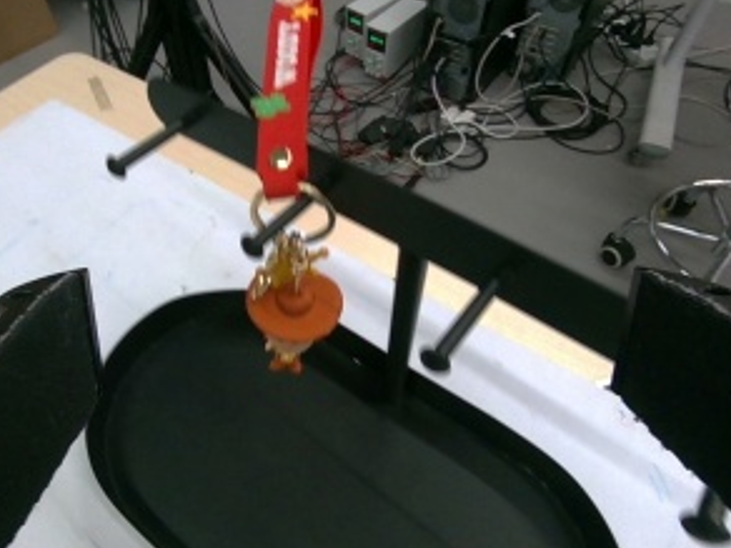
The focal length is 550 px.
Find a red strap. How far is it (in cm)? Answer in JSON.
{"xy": [296, 23], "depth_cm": 20.7}
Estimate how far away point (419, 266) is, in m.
0.21
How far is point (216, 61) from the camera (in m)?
1.37
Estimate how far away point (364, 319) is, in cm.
36.7
